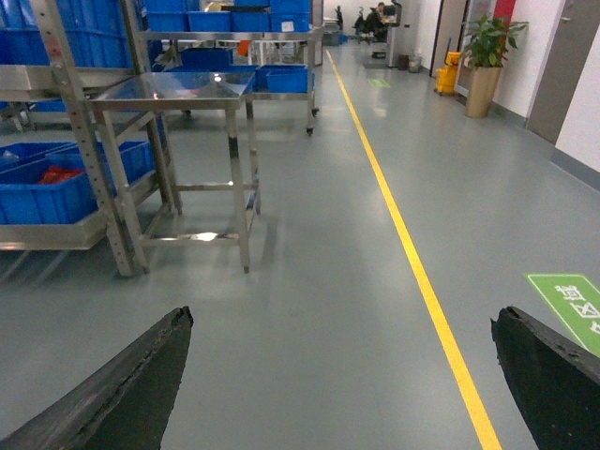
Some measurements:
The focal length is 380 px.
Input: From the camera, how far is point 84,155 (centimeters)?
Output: I'd say 137.4 centimeters.
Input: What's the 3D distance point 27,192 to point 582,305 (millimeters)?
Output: About 2216 millimeters.
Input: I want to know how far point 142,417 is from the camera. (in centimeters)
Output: That's 7.6 centimeters.
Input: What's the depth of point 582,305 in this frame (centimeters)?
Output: Estimated at 157.0 centimeters.
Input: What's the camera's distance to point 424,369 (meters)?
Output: 1.280 meters from the camera.
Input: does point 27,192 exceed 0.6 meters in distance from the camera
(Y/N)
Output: Y.
